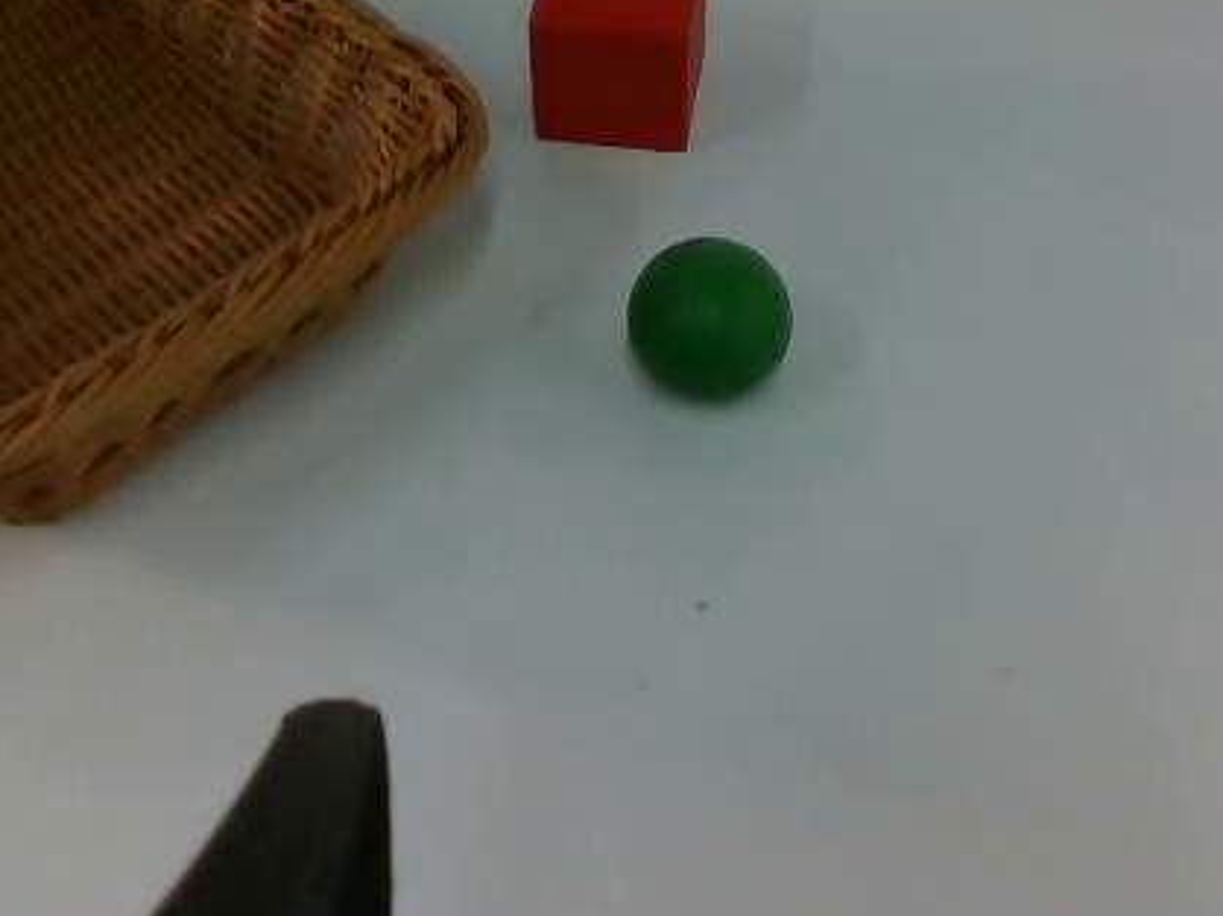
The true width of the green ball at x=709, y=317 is 4.2 cm.
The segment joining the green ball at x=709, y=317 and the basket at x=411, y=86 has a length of 10.3 cm.
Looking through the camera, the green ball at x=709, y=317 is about 45.7 cm away.
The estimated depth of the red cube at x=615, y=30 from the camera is 51.0 cm.
